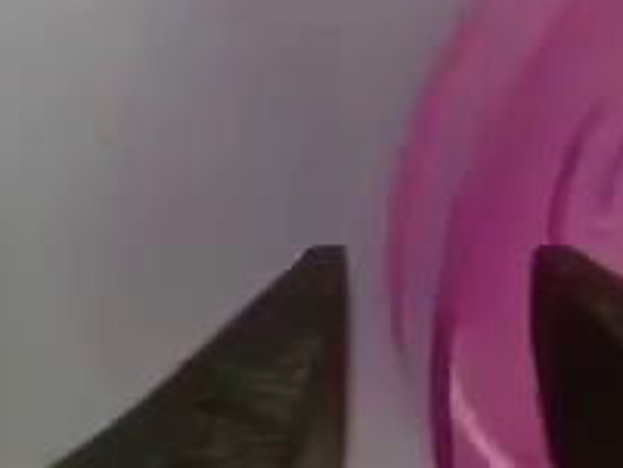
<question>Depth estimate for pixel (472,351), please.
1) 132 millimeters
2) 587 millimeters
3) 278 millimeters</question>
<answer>1</answer>
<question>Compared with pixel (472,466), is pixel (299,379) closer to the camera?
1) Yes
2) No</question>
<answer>1</answer>
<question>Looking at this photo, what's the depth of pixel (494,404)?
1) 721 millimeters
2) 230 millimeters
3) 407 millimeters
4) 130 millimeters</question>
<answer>4</answer>
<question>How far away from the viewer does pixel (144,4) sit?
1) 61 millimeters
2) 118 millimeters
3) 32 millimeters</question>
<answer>2</answer>
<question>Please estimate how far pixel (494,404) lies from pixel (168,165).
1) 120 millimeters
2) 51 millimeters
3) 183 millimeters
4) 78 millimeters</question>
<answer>2</answer>
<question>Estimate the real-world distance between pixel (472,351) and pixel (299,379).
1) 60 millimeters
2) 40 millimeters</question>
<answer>1</answer>
